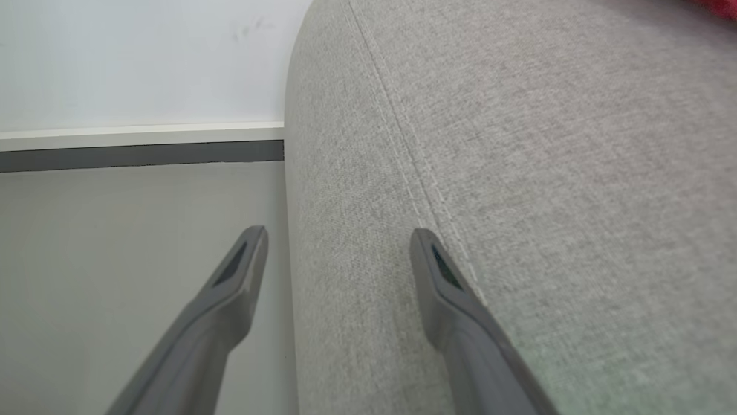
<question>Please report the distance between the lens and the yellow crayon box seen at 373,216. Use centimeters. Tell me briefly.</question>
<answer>I don't see a yellow crayon box.</answer>
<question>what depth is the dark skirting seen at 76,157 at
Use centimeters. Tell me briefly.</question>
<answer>Approximately 49.8 cm.</answer>
